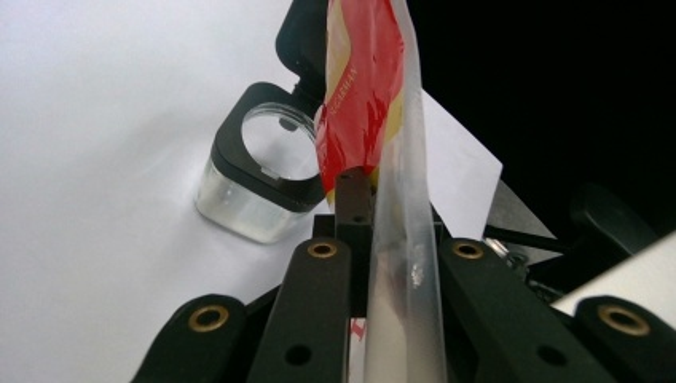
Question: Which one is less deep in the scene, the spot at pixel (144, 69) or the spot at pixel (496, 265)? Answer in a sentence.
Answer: Measured from the camera, the closer of the spot at pixel (144, 69) and the spot at pixel (496, 265) is the spot at pixel (496, 265).

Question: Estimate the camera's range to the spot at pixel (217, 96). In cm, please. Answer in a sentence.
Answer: The camera sees the spot at pixel (217, 96) at a depth of 30.3 cm.

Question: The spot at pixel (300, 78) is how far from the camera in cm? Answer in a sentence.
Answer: The depth of the spot at pixel (300, 78) is 23.3 cm.

